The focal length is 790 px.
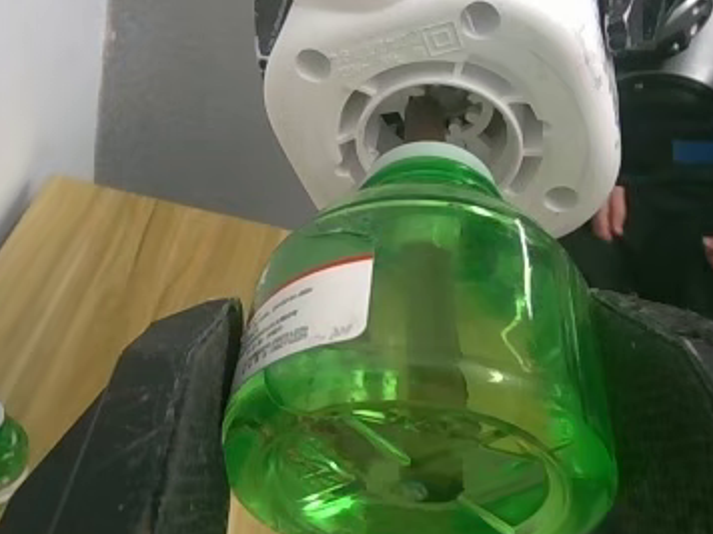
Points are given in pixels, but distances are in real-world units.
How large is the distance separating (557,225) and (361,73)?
4.2 cm

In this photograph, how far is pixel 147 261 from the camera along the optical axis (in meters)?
0.562

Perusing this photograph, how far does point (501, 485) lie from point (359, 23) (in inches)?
2.62

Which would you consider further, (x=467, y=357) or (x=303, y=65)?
(x=303, y=65)

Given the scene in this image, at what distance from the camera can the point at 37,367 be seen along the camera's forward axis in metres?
0.461

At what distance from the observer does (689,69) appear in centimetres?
29.8

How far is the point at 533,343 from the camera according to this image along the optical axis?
82mm

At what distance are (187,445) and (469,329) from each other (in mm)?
30

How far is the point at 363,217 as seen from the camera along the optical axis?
0.094 meters

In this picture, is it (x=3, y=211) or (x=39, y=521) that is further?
(x=3, y=211)

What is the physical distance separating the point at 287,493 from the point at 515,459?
2.7cm

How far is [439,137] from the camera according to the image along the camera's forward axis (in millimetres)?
125

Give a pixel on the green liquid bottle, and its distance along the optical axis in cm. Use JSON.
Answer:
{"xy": [409, 357], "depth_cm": 7.7}

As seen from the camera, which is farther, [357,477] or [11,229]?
[11,229]

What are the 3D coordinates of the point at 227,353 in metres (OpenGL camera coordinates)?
(-0.015, -0.010, -0.091)

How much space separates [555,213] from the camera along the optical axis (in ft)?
0.425

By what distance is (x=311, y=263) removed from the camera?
9.1 cm

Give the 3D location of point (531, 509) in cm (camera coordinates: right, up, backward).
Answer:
(1.9, -2.7, -8.7)
